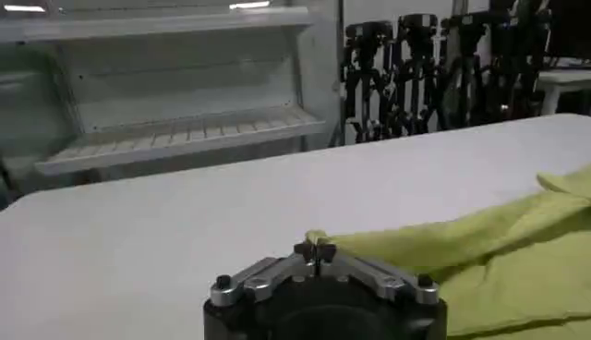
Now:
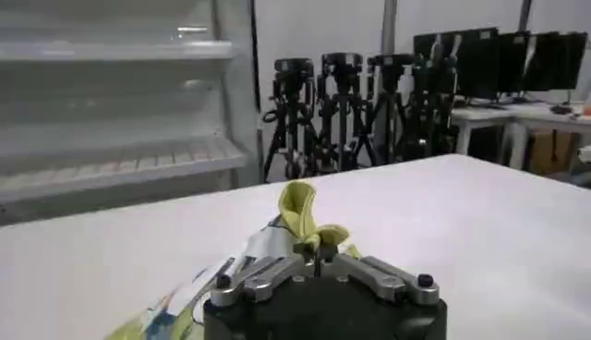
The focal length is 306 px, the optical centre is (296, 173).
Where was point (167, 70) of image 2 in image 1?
[242, 41]
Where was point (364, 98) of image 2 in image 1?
[437, 63]
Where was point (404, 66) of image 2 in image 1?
[484, 26]
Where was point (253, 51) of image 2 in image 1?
[339, 12]
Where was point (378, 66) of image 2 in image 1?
[455, 26]
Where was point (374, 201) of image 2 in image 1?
[489, 157]
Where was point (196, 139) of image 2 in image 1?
[269, 108]
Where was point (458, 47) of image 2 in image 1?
[549, 0]
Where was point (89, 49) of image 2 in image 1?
[185, 20]
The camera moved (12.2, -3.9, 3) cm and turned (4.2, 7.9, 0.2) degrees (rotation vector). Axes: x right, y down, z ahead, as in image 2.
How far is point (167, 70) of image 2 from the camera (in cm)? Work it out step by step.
Same point in image 1: (242, 41)
Lens distortion: small
Without the rotation = (242, 41) rotated by (-4.2, -7.9, -0.2) degrees = (199, 63)
Disparity in x = 199 - 167 = 32 px
Pixels from centre = 199 - 296 = -97 px
Depth = (focal length × move right - pixels from centre × move ahead) / disparity = (306 × 12.2 - (-97) × 3) / 32 = (3733.2 - (-291)) / 32 = 4024.2 / 32 = 125.8 cm
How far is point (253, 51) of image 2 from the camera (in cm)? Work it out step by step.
Same point in image 1: (339, 12)
Lens distortion: small
Without the rotation = (339, 12) rotated by (-4.2, -7.9, -0.2) degrees = (295, 41)
Disparity in x = 295 - 253 = 42 px
Pixels from centre = 295 - 296 = -1 px
Depth = (focal length × move right - pixels from centre × move ahead) / disparity = (306 × 12.2 - (-1) × 3) / 42 = (3733.2 - (-3)) / 42 = 3736.2 / 42 = 89.0 cm
